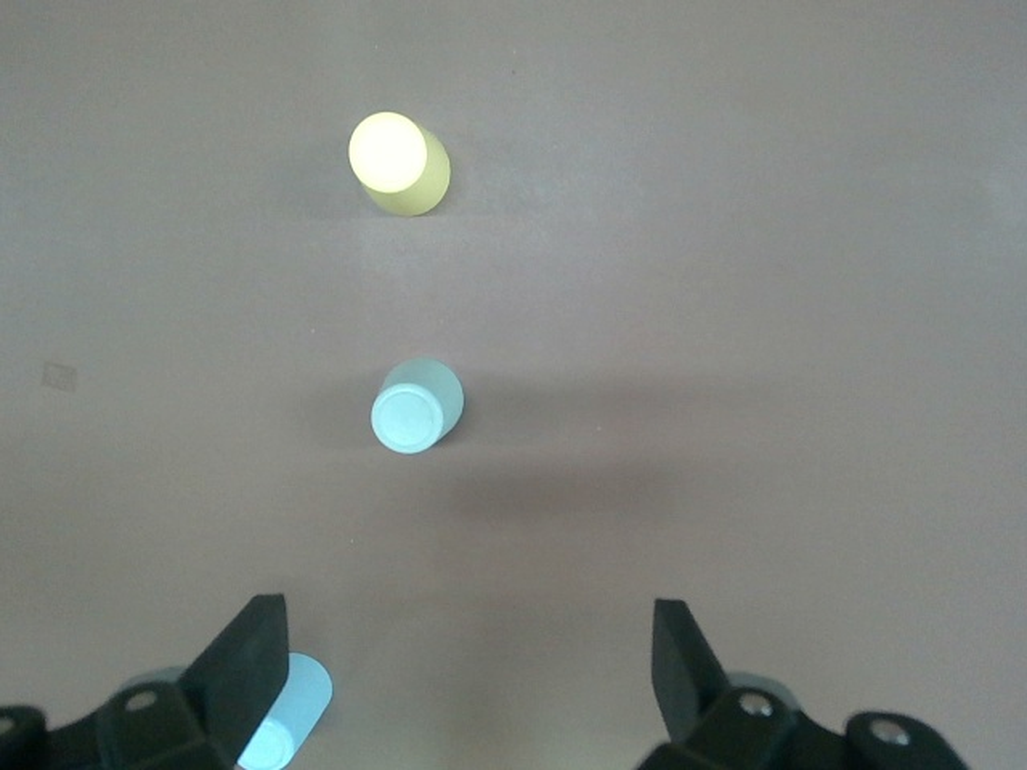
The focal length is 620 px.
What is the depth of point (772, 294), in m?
0.549
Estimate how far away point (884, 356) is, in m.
0.558
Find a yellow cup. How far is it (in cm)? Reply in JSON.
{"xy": [397, 159], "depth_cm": 44.6}
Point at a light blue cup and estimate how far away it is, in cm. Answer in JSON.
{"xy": [419, 405], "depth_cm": 48.0}
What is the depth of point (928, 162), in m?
0.530
